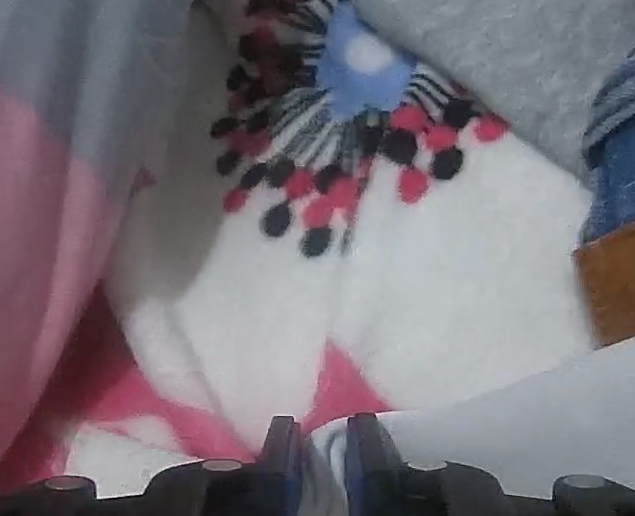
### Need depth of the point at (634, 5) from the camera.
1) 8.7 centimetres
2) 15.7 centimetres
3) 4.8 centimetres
2

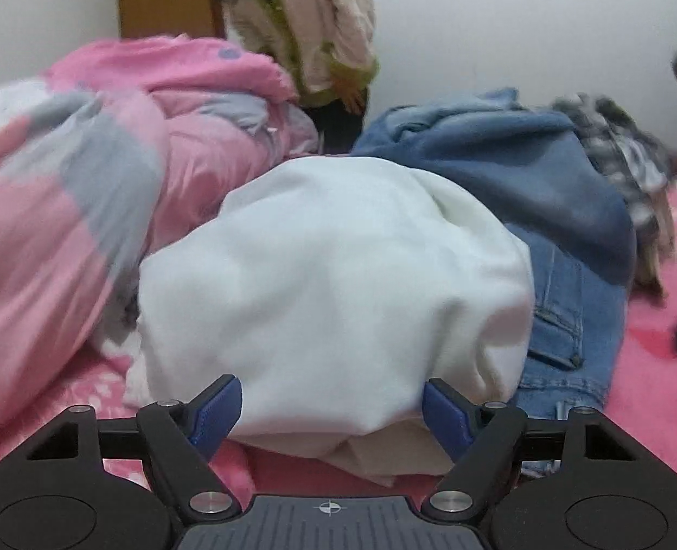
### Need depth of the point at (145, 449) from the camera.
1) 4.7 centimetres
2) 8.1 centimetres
2

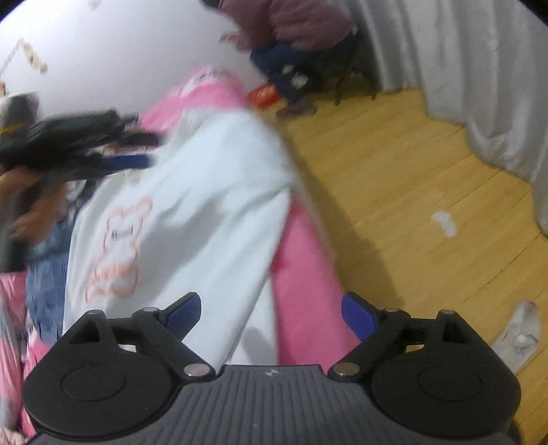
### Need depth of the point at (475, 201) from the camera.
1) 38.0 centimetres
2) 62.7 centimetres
2

